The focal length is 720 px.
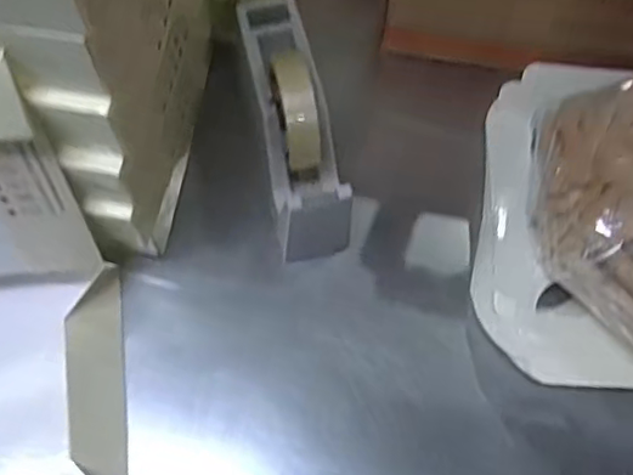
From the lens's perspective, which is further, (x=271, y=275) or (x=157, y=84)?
(x=271, y=275)

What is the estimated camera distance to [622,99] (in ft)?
2.002

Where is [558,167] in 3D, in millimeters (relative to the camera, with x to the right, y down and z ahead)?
(191, -56, 584)

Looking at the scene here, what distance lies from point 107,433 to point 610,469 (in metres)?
0.410

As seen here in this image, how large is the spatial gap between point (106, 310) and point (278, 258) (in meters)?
0.158

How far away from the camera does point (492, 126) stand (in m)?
0.671

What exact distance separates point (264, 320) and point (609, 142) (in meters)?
0.315

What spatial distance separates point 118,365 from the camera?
60.0 cm

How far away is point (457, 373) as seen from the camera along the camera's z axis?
0.607 m

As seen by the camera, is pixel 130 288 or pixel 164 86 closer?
pixel 164 86

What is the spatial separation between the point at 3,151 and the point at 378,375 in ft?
1.126

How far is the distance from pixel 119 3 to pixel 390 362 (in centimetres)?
36.0

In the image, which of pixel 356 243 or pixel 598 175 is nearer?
pixel 598 175

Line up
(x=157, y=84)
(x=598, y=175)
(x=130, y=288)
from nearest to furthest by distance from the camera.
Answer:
(x=157, y=84)
(x=598, y=175)
(x=130, y=288)

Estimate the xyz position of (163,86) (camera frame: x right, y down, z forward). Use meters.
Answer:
(-0.115, -0.112, 0.533)

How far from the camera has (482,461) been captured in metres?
0.586

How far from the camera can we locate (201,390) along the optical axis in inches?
23.63

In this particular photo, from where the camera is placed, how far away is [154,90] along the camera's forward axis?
515mm

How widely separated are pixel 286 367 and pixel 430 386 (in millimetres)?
122

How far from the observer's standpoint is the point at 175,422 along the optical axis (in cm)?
59.3

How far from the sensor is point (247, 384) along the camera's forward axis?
1.975 feet

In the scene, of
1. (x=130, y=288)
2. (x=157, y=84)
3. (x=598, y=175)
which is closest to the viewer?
(x=157, y=84)

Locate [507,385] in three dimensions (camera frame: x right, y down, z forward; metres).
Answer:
(0.160, 0.125, 0.609)
